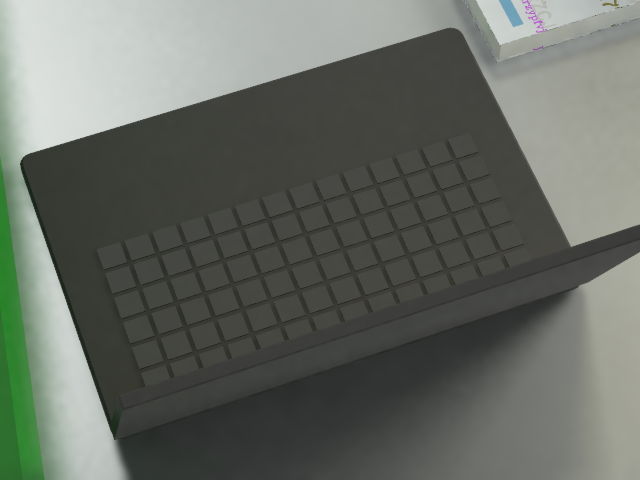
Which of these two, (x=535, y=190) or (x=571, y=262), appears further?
(x=535, y=190)

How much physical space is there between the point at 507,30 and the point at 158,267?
0.30 metres

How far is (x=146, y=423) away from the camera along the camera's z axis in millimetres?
1069

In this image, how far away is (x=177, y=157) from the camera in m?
1.22

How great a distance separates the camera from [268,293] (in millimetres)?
1164

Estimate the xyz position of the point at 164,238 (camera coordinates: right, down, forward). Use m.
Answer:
(-0.101, -0.001, 1.182)

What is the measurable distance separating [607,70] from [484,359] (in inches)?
9.66

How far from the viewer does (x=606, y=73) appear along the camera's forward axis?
4.159ft

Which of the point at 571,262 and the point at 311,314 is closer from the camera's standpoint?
the point at 571,262

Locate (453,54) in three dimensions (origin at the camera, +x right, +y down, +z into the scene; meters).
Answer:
(0.093, -0.129, 1.260)

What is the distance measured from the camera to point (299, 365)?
3.384 feet

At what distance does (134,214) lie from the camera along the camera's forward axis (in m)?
1.19

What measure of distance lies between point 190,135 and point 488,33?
22.5 cm

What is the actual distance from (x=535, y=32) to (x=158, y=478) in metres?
0.41

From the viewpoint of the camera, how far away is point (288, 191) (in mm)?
1202

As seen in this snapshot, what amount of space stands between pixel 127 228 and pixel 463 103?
0.25 metres

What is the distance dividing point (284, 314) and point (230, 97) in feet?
0.56

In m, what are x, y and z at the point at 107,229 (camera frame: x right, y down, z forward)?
(-0.139, -0.007, 1.186)

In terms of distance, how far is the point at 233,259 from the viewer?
117.6 cm

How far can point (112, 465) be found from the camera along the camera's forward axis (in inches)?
43.93
